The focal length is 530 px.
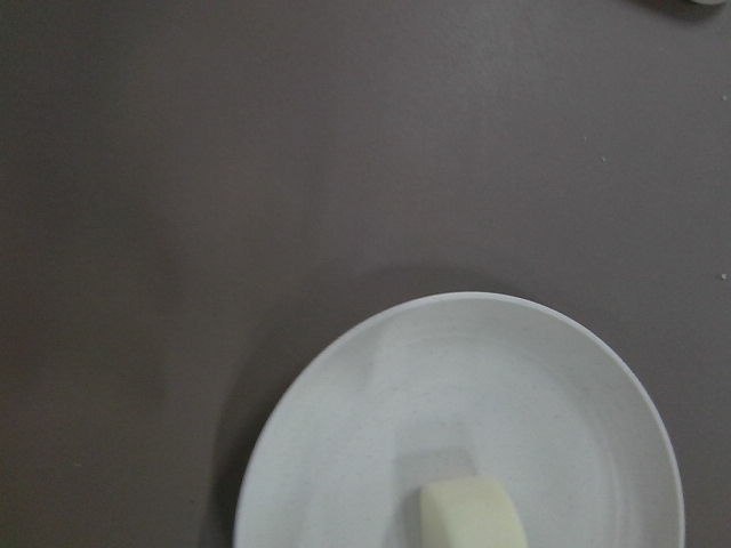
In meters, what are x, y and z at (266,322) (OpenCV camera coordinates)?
(-0.043, 0.020, 0.232)

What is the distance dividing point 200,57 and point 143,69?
2.5cm

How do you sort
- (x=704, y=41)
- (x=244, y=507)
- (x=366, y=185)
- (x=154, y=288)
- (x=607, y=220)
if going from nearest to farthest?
(x=244, y=507)
(x=154, y=288)
(x=366, y=185)
(x=607, y=220)
(x=704, y=41)

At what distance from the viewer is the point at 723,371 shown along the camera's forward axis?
28.2 cm

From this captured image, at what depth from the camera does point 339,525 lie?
0.738 feet

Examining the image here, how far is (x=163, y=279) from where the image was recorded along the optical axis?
0.224 m

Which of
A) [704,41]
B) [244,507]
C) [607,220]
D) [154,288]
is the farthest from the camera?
[704,41]

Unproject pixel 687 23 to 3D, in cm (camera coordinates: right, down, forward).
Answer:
(17.8, -14.0, 29.1)

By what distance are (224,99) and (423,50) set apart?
0.099 meters

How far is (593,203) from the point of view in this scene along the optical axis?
10.70 inches

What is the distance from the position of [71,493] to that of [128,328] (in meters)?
0.069

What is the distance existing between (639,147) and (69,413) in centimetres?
29.8

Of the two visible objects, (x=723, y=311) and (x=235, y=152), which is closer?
(x=235, y=152)

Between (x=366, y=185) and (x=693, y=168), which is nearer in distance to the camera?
(x=366, y=185)

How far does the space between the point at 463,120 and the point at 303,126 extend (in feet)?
0.259

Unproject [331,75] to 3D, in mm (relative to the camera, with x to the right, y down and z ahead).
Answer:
(-16, -93, 247)

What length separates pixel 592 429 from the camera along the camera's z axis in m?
0.249

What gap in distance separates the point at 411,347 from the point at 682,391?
0.154 meters

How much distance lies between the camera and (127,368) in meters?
0.219

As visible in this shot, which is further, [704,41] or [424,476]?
[704,41]

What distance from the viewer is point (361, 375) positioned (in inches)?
8.94

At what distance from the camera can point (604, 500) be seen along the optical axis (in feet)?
0.810

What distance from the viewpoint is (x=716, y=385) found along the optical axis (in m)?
0.281
